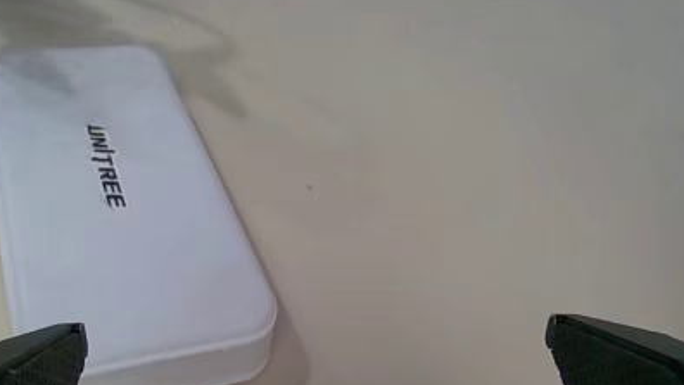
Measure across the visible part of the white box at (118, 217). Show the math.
True size ~ 8.0 cm
Opposite edges: (1, 242), (227, 195)
Size in pixels = sqrt((227 - 1)**2 + (242 - 195)**2) = 231 px
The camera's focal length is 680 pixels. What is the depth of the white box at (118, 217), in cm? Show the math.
Depth = focal length * true size / size in pixels = 680 * 8.0 / 231 = 23.5 cm
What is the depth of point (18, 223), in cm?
22.7
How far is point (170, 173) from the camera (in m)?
0.256
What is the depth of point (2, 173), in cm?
24.4
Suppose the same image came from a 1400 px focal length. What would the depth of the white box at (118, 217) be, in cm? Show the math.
Depth = focal length * true size / size in pixels = 1400 * 8.0 / 231 = 48.5 cm
